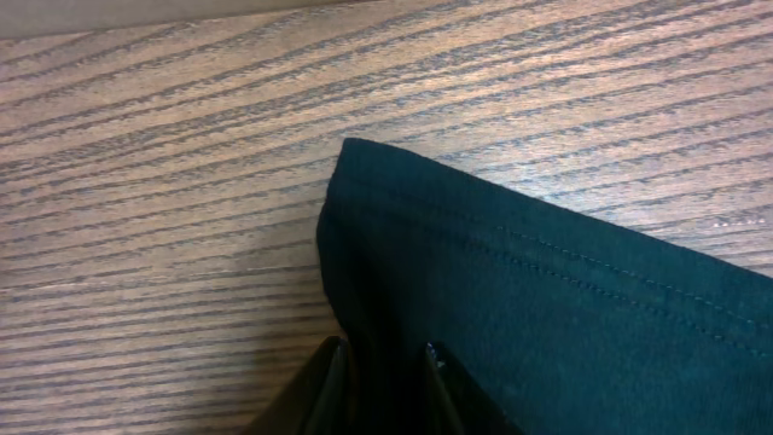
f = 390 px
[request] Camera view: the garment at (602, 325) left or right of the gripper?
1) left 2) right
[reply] 2
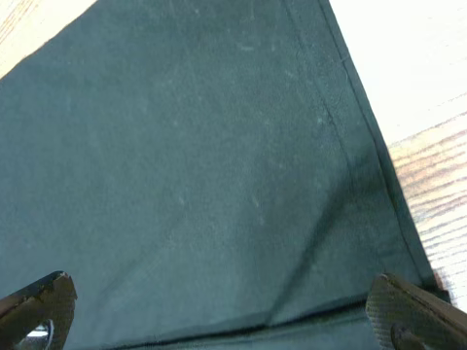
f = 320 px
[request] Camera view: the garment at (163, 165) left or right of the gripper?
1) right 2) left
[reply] 2
